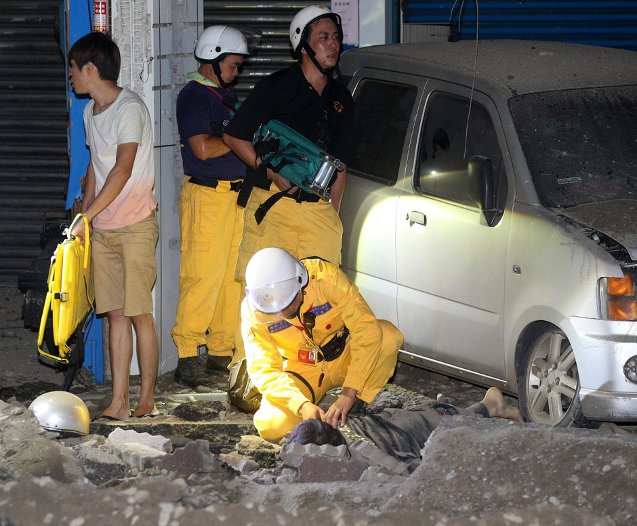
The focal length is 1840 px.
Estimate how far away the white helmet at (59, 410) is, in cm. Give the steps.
Edge pixels: (28, 407), (89, 416)
Physical size ≈ 31.6 cm
Size in the image = sqrt((89 - 28)^2 + (416 - 407)^2) = 62 px
Depth = focal length * physical size / size in the image = 1840 * 31.6 / 62 = 937.8 cm
